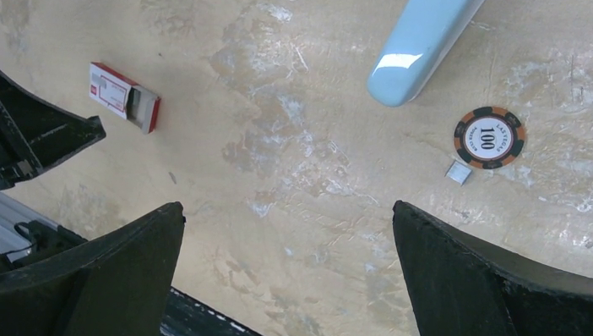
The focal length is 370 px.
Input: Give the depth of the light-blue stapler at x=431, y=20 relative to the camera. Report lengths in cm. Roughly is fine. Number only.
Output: 19
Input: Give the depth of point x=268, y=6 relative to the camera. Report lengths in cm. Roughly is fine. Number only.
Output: 29
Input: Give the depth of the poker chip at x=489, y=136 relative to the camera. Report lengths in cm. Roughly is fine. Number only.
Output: 23
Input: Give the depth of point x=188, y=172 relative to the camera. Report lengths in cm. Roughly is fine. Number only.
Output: 38
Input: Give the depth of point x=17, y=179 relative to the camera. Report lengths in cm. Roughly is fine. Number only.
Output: 26
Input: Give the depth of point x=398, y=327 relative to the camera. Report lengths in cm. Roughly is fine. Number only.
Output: 30
